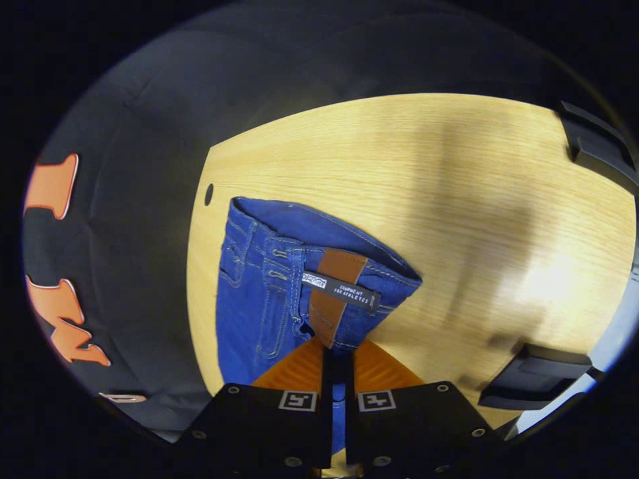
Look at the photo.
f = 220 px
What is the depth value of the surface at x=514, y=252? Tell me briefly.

Maybe 9.1 centimeters.

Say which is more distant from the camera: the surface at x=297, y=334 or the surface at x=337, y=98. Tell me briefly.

That's the surface at x=337, y=98.

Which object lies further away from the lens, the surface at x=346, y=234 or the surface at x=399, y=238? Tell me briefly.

I'd go with the surface at x=346, y=234.

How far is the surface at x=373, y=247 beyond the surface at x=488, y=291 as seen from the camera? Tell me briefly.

5.6 centimeters, approximately.

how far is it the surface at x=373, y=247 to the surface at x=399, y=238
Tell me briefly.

Roughly 2.2 centimeters.

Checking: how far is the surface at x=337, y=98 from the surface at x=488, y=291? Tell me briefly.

Straight line: 70.3 centimeters.

